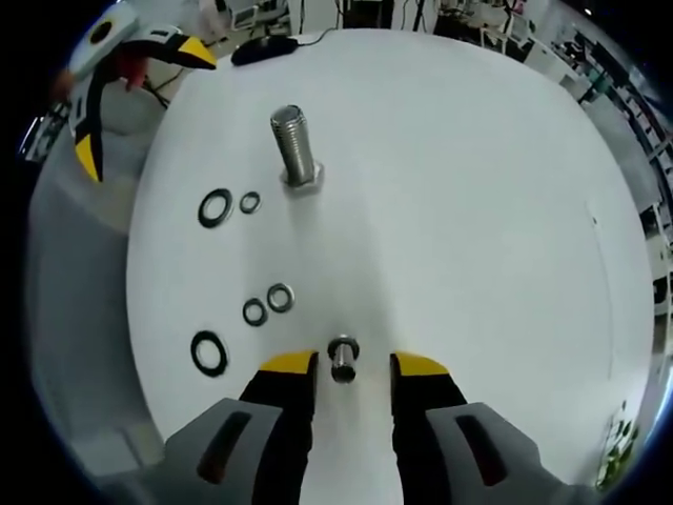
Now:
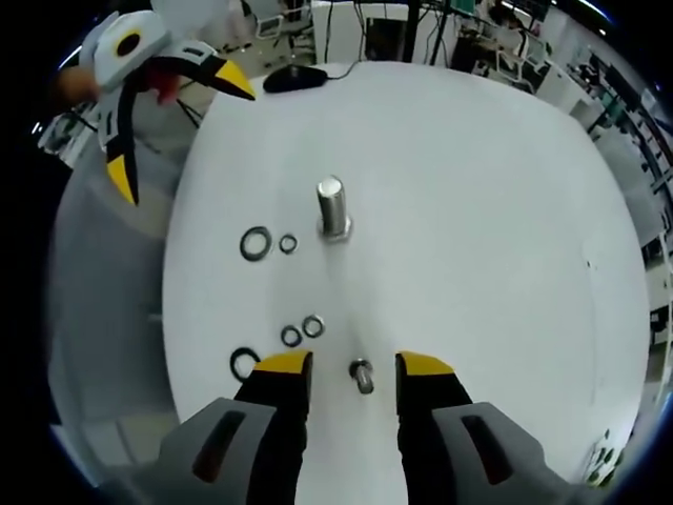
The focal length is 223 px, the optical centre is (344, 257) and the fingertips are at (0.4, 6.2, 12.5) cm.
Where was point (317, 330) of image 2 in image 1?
[285, 302]
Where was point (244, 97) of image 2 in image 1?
[206, 67]
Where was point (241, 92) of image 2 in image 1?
[203, 62]
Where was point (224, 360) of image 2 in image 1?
[186, 348]
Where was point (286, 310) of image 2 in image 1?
[250, 282]
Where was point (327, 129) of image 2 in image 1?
[296, 88]
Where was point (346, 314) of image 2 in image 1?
[320, 280]
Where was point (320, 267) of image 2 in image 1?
[286, 226]
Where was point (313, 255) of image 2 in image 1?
[278, 211]
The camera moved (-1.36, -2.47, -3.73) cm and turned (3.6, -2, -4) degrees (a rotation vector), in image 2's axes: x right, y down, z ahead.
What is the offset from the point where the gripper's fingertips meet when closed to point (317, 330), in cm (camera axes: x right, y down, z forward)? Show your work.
Same point in image 1: (285, 302)
Lens distortion: small
With the camera's turn undone = (285, 302) rotated by (-3.6, 2, 4) degrees = (289, 312)
Parallax in x = 289 − 317 = -28 px
Pixels from centre = 289 − 344 = -55 px
Depth = (focal length × move right − pixels from centre × move ahead) / parallax = (223 × (-1.36) − (-55) × (-3.73)) / (-28) = (-303.28 − 205.15) / (-28) = -508.43 / (-28) = 18.2 cm
Right of the camera ≈ -2.2 cm
Down from the camera ≈ 6.2 cm
Offset = (right, down, depth) − fingertips = (-2.2, 6.2, 18.2) − (0.4, 6.2, 12.5) = (-2.6, 0.0, 5.7) cm
Is that point where the fingertips would close? no
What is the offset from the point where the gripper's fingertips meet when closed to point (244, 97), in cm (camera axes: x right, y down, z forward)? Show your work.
Same point in image 1: (206, 67)
Lens distortion: too large to triangulate
Depth by eye ≈ 15.0 cm
Right of the camera ≈ -9.1 cm
Down from the camera ≈ -14.6 cm
Offset = (right, down, depth) − fingertips = (-9.1, -14.6, 15.0) − (0.4, 6.2, 12.5) = (-9.5, -20.8, 2.5) cm
Is that point where the fingertips would close? no
